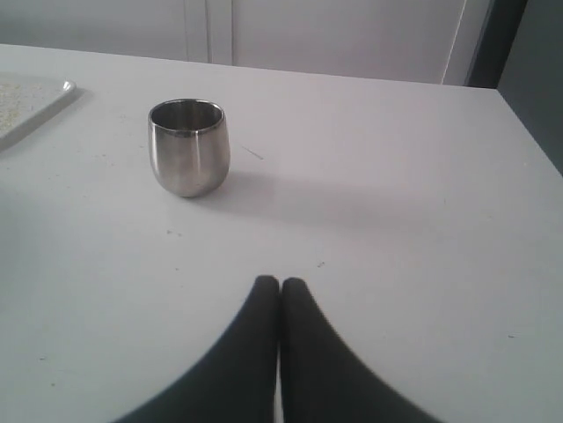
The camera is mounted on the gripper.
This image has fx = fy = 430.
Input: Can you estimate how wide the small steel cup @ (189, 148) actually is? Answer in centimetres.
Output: about 7.1 centimetres
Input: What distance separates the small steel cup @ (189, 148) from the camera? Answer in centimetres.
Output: about 36.9 centimetres
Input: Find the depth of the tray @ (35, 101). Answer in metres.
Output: about 0.559 metres
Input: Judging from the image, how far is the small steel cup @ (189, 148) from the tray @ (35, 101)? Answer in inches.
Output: about 12.3 inches
